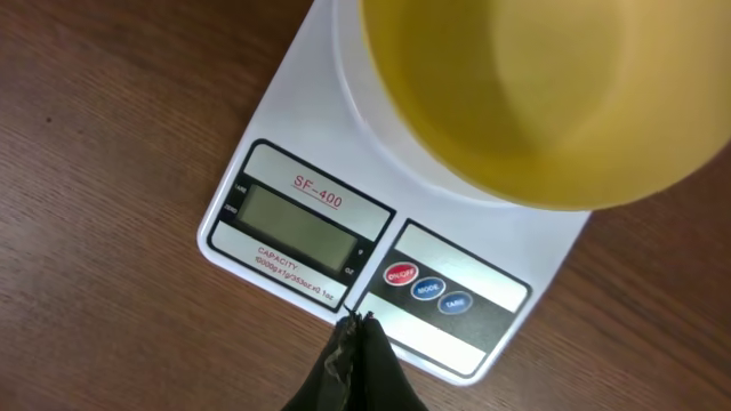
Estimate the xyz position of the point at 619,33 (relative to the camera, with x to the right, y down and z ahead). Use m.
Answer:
(0.093, -0.063, 0.135)

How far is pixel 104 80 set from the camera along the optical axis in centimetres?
17.3

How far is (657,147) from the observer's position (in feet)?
0.361

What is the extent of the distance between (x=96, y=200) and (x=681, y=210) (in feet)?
0.972

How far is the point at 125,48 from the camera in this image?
172 mm

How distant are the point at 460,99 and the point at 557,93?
0.038 metres

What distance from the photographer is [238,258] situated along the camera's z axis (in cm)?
16.8

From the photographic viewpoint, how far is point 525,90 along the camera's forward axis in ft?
0.468

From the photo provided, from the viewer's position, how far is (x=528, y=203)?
101 mm

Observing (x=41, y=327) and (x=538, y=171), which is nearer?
(x=538, y=171)

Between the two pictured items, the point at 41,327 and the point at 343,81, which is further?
the point at 41,327

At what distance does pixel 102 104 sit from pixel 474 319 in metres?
0.202

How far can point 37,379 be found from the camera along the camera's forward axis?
184 mm

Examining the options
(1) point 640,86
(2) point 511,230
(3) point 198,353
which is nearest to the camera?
(1) point 640,86

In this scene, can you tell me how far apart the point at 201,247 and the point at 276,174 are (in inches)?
1.93

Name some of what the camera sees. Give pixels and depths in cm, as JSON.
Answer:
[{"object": "white scale", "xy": [298, 127], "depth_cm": 15.7}, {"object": "brown wood table", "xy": [104, 137], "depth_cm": 17.5}, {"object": "yellow bowl", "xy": [537, 91], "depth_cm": 14.3}]

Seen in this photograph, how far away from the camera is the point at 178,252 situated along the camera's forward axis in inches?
7.16

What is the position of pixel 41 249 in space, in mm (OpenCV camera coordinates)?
(-158, 21, 178)
